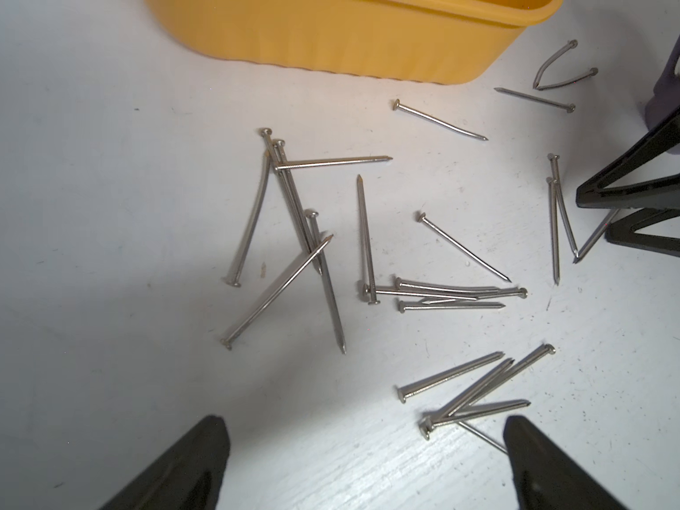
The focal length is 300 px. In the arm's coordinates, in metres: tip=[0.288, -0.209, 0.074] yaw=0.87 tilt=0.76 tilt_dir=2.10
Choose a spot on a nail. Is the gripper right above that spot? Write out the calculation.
Nail: at (422, 216)
Spot straight below the gripper: (332, 393)
Gap right in the image ≈ 0.053 m
Gap up in the image ≈ 0.096 m
Image right, in the arm's axes = (cos(yaw), sin(yaw)) = (cos(0.87), sin(0.87)) = (0.645, 0.764)
Image up, in the arm's axes = (-sin(yaw), cos(yaw)) = (-0.764, 0.645)
Move = gap right * image right + gap up * image up = 0.053 * (0.645, 0.764) + 0.096 * (-0.764, 0.645) = (-0.039, 0.102) m
Goal = tip + move = (0.288, -0.209) + (-0.039, 0.102) = (0.249, -0.107) m
Length of the move = sqrt((-0.039)^2 + 0.102^2) = 0.109 m
Lined up (within 0.02 m)? 0.109 >= 0.02, so no
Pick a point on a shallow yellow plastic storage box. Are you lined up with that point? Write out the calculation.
Shallow yellow plastic storage box: at (439, 41)
Spot straight below the gripper: (332, 393)
Gap right in the image ≈ 0.049 m
Gap up in the image ≈ 0.180 m
Image right, in the arm's axes = (cos(yaw), sin(yaw)) = (cos(0.87), sin(0.87)) = (0.645, 0.764)
Image up, in the arm's axes = (-sin(yaw), cos(yaw)) = (-0.764, 0.645)
Move = gap right * image right + gap up * image up = 0.049 * (0.645, 0.764) + 0.180 * (-0.764, 0.645) = (-0.106, 0.154) m
Goal = tip + move = (0.288, -0.209) + (-0.106, 0.154) = (0.182, -0.055) m
Length of the move = sqrt((-0.106)^2 + 0.154^2) = 0.187 m
Lined up (within 0.02 m)? 0.187 >= 0.02, so no
